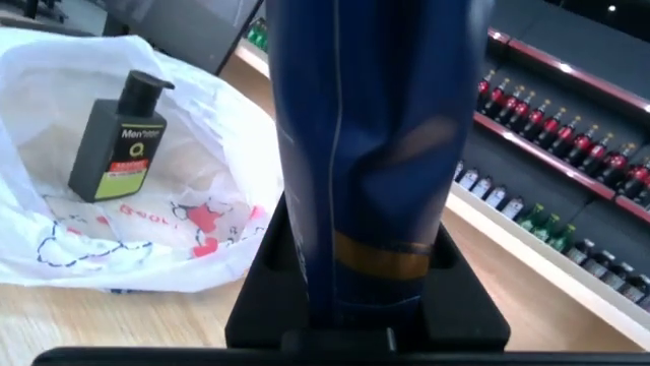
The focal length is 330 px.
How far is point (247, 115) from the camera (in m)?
0.414
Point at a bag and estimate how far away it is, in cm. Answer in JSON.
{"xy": [134, 247], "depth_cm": 26.1}
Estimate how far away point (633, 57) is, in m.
1.494
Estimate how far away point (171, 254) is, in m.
0.260
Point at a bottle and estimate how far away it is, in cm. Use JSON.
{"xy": [125, 127], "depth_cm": 32.0}
